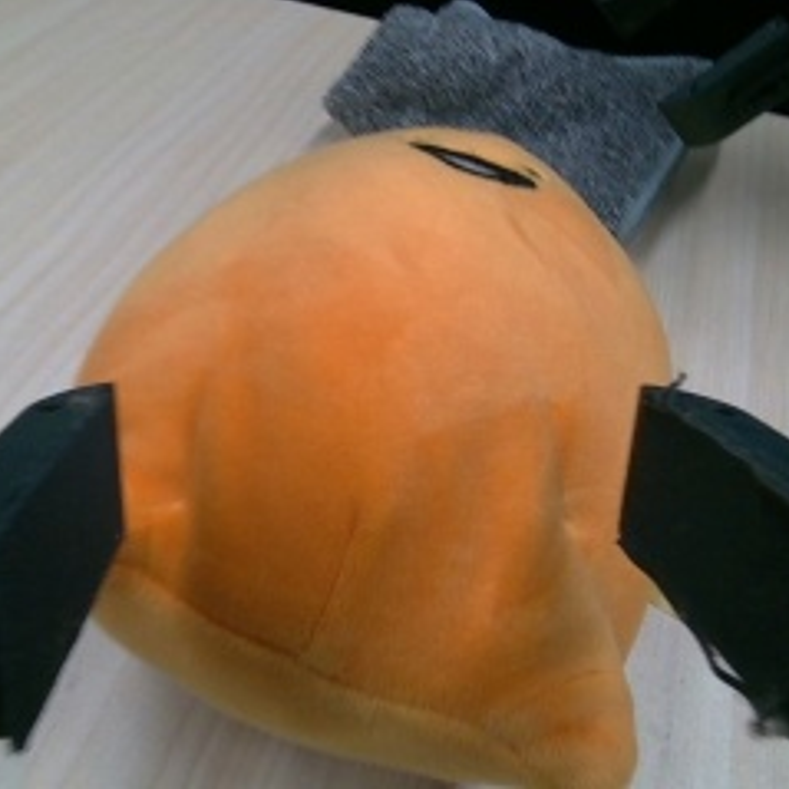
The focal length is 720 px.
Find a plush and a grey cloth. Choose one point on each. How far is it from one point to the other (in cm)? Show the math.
Plush: at (417, 625), depth ≈ 11.2 cm
Grey cloth: at (457, 70), depth ≈ 30.0 cm
Offset across the image ≈ 17.7 cm
Depth offset = 30.0 - 11.2 = 18.8 cm
Straight-line distance = √(offset across the image² + depth offset²) = √(17.7² + 18.8²) = 25.8 cm
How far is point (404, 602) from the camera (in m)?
0.113
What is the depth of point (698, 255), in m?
0.293
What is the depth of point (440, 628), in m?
0.112
